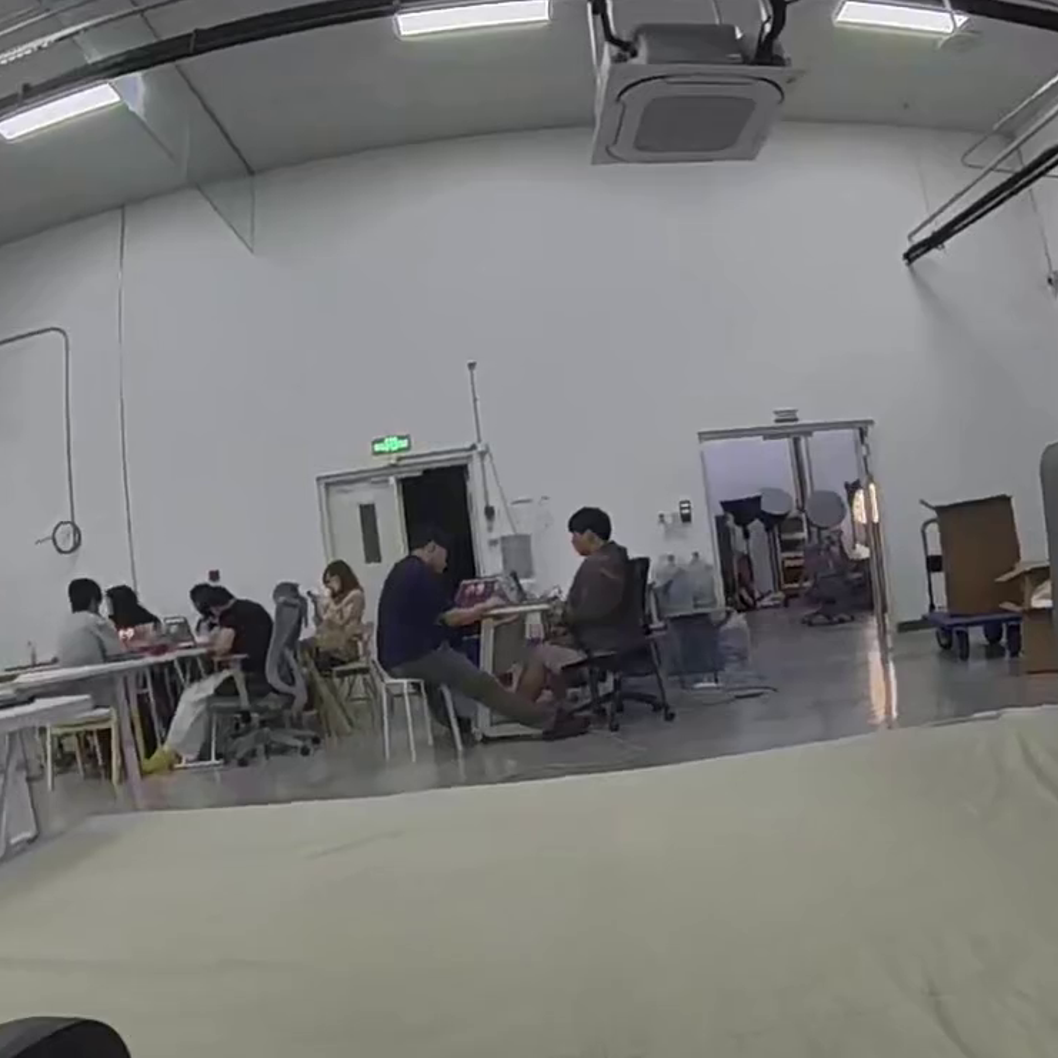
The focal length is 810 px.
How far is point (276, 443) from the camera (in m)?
6.934
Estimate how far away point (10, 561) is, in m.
6.742
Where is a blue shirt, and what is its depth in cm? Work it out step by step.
Pixel: (411, 604)
Endpoints: (415, 554), (415, 658)
Size in pixels = 658 − 554 = 104 px
Actual size ≈ 54.8 cm
Distance from the camera = focal length × actual size ÷ size in pixels = 810 × 54.8 ÷ 104 = 426.8 cm
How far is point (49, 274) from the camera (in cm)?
664.2
